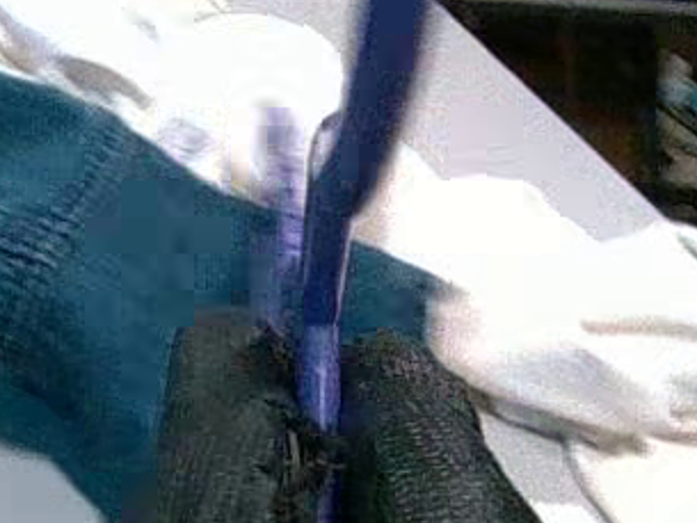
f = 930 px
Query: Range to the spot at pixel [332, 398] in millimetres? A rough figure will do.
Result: 81 millimetres
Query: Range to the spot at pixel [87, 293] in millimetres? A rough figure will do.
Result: 267 millimetres
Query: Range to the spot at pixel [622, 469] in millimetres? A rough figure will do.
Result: 319 millimetres
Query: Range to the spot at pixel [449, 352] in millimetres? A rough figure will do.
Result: 340 millimetres
